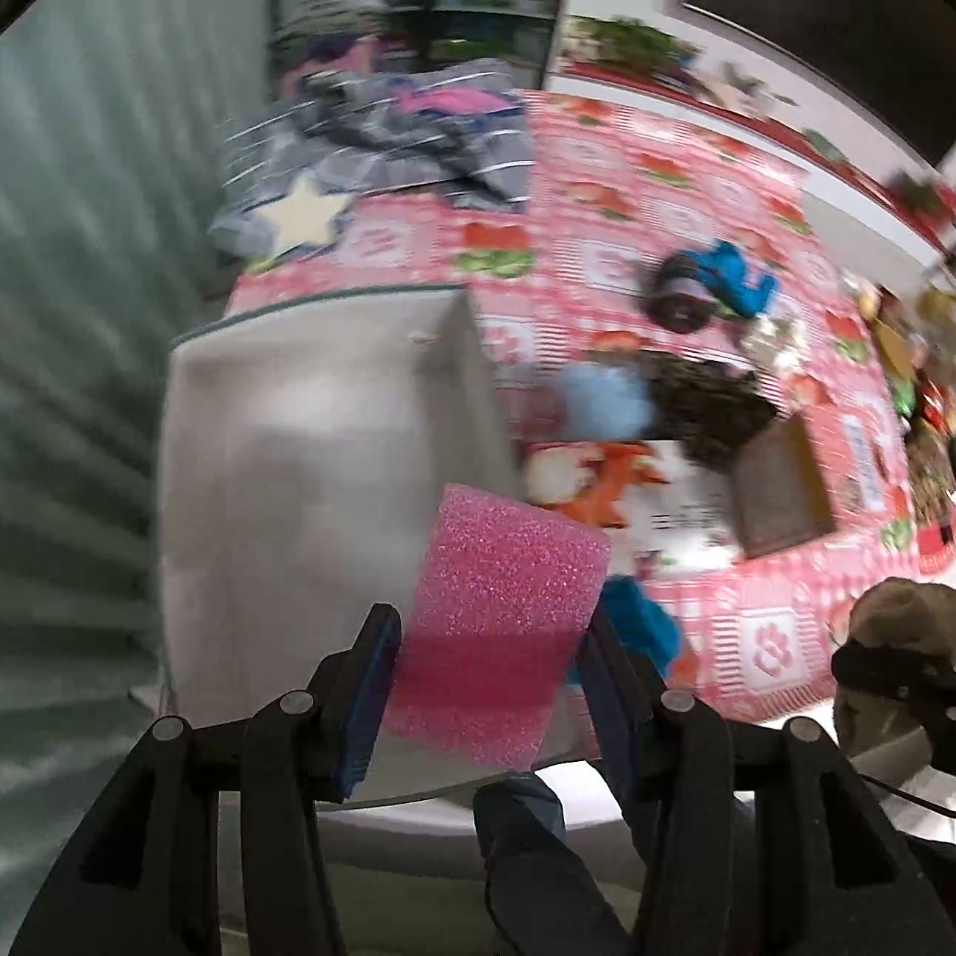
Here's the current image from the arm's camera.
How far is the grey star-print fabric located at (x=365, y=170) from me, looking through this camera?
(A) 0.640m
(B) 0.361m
B
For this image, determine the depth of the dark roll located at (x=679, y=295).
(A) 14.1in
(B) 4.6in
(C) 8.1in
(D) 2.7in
A
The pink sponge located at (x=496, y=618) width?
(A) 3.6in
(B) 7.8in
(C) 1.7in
C
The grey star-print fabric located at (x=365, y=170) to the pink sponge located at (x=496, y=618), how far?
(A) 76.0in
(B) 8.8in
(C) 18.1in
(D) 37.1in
C
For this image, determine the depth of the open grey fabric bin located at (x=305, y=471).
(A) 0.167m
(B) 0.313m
B
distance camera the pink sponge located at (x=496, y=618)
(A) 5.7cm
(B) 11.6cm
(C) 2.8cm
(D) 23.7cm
B
